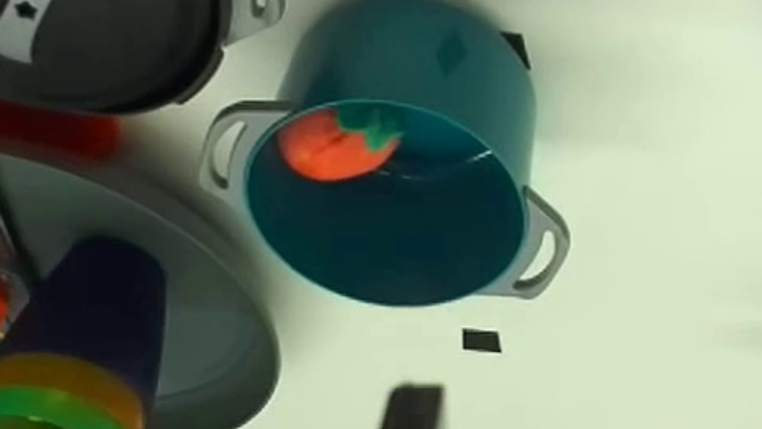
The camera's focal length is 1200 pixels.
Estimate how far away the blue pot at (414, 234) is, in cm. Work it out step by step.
Real size ≈ 14.1 cm
Opposite edges: (297, 54), (536, 294)
Size in pixels = √((536 - 297)² + (294 - 54)²) = 339 px
Depth = focal length · real size / size in pixels = 1200 · 14.1 / 339 = 49.9 cm
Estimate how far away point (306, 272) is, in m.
0.51
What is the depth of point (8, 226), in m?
0.58
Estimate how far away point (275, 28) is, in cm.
50.9
